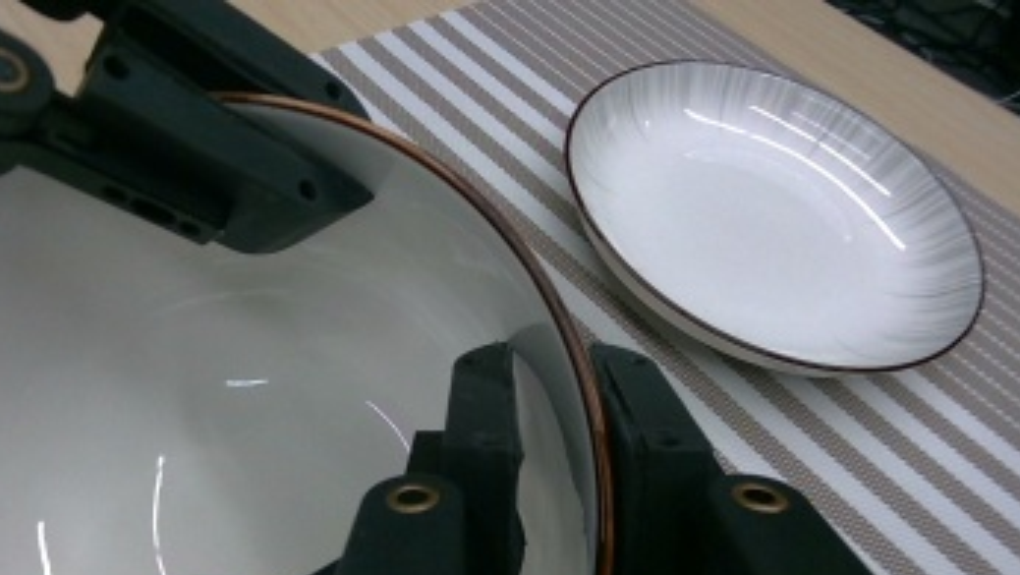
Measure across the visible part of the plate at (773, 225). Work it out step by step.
True size ≈ 17.7 cm
Edges: (573, 122), (971, 321)
Size in the image = sqrt((971 - 573)^2 + (321 - 122)^2) = 445 px
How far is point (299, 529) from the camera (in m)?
0.137
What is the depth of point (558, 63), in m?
0.352
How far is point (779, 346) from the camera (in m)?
0.252
